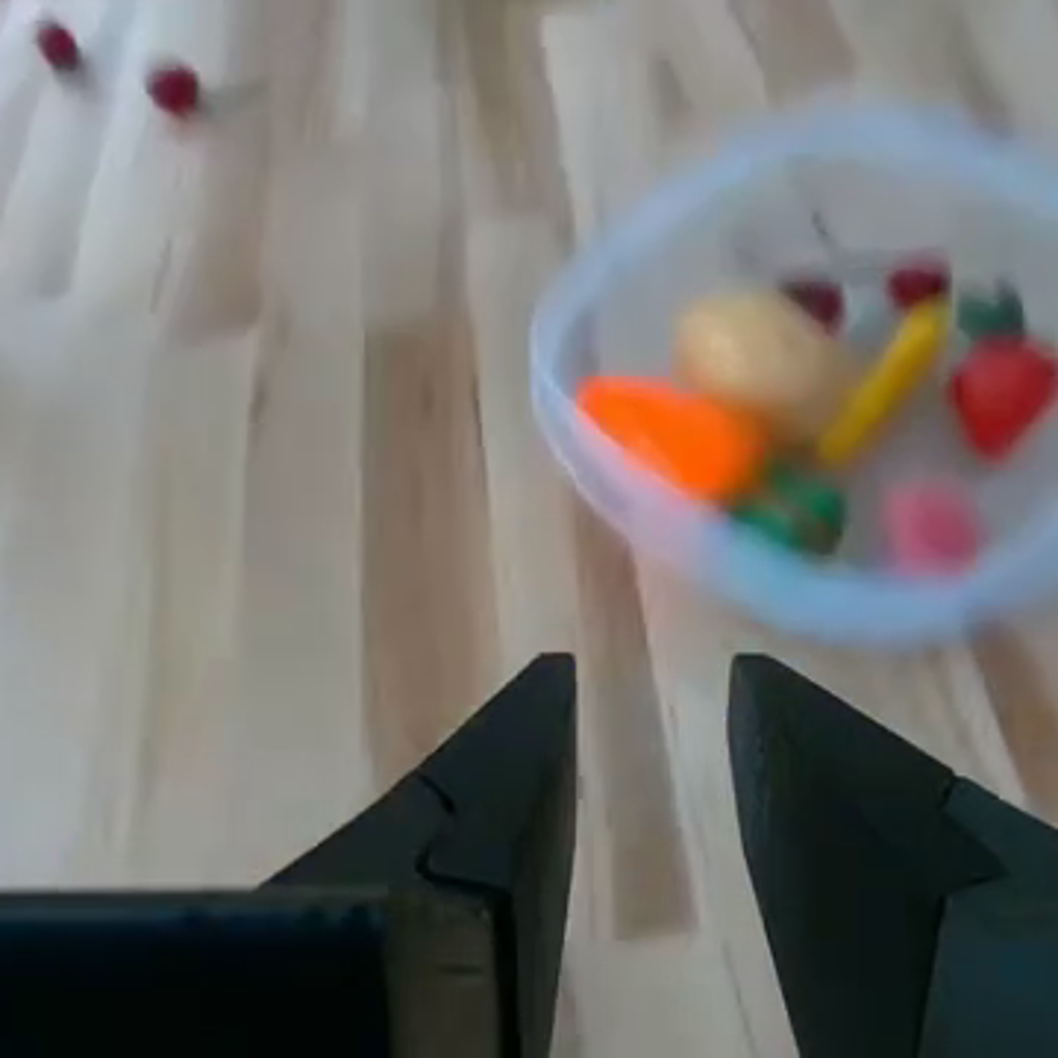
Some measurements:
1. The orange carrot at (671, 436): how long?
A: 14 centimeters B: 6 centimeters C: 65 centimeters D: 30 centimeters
B
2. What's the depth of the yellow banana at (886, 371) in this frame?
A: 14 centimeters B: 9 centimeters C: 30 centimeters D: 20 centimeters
C
